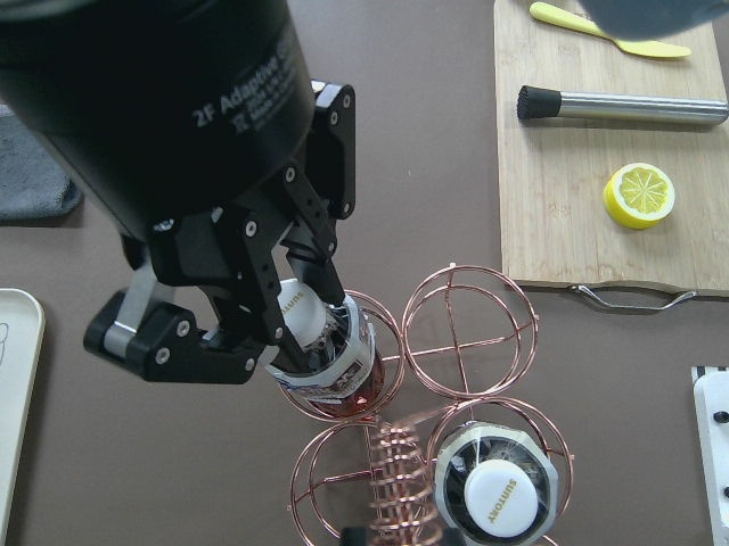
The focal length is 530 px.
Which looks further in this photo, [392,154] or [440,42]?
[440,42]

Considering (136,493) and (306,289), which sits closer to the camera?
(306,289)

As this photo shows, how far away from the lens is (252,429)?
45.0 centimetres

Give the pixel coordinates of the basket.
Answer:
(392, 484)

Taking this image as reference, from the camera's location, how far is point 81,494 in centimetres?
43.0

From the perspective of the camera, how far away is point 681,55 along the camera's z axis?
1.860 feet

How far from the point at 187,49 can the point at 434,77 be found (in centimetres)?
48.8

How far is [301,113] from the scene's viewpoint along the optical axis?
15.1 centimetres

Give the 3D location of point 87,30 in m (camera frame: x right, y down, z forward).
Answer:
(-0.057, -0.051, 0.109)

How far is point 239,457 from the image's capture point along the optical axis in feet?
1.45

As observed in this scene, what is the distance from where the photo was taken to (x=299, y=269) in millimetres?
264

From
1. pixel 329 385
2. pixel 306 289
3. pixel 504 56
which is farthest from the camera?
pixel 504 56

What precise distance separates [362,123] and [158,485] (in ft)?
1.26

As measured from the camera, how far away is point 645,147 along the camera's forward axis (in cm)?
53.4

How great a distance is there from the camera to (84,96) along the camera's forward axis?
118 millimetres

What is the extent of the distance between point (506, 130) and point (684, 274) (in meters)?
0.22

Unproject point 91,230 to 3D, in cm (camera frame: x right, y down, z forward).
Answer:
(-25.9, -4.3, 50.2)

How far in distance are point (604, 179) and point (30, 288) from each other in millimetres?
553
